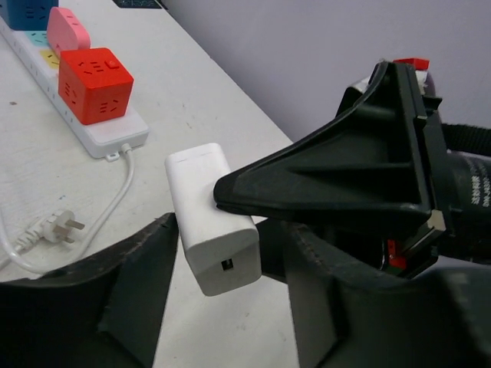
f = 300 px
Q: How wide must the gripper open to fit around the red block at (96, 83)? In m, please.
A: 0.089m
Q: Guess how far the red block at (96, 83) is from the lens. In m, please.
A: 0.321m
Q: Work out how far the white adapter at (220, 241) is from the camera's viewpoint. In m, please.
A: 0.121m
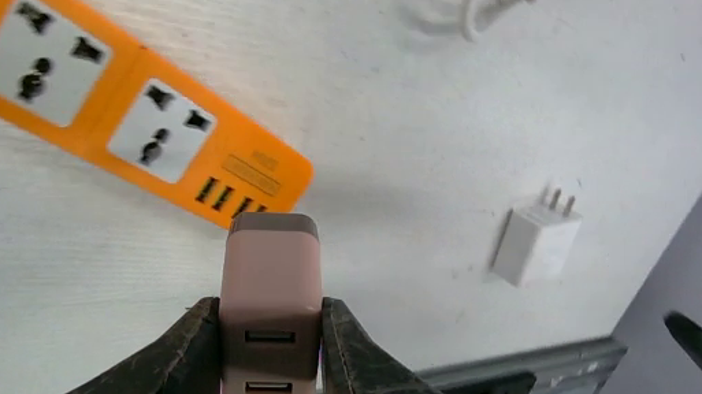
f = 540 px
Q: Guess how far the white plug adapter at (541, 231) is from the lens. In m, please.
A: 0.396m
